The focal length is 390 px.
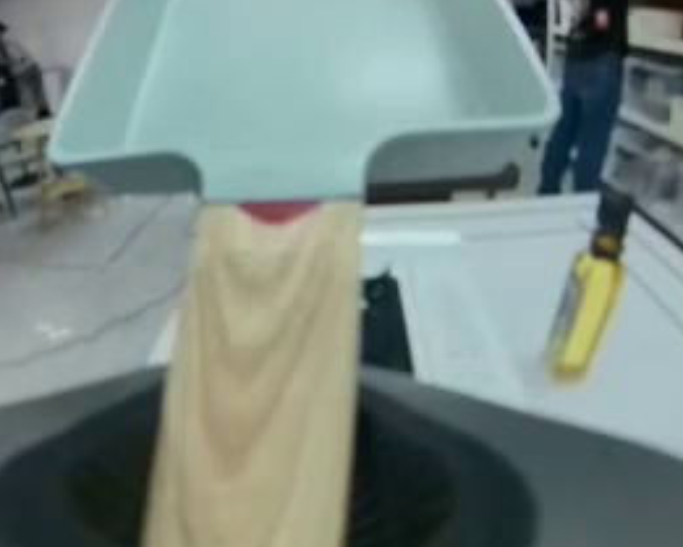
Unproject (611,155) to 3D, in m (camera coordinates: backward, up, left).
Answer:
(-2.169, 0.619, -1.654)

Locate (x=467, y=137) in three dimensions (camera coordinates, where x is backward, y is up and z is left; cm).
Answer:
(-11.5, 3.9, -3.9)

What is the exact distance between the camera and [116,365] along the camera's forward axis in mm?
1482

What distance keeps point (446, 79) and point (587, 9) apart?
2.09m

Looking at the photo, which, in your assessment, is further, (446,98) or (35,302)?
(35,302)

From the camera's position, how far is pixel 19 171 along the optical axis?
3219 millimetres

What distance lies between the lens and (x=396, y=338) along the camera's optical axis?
1.246ft

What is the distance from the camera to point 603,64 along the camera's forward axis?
158.1cm

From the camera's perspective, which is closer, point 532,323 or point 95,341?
point 532,323

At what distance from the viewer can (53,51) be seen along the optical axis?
14.041 feet

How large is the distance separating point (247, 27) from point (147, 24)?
0.151ft

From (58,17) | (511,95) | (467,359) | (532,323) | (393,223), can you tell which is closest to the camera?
(511,95)

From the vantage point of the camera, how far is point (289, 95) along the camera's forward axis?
0.457ft

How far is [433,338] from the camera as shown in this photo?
381 millimetres

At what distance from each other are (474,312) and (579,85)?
1933 millimetres

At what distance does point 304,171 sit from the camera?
0.331 feet

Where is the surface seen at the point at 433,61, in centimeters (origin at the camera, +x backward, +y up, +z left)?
(-14.2, 8.1, -3.9)

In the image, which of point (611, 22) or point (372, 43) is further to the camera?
point (611, 22)

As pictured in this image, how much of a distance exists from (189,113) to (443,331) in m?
0.32

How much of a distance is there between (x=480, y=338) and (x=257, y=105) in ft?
1.04

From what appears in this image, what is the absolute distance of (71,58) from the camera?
14.501 ft

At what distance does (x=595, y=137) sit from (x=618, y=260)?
6.072ft

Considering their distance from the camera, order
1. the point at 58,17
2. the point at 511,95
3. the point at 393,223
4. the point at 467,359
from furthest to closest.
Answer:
the point at 58,17 > the point at 393,223 > the point at 467,359 > the point at 511,95
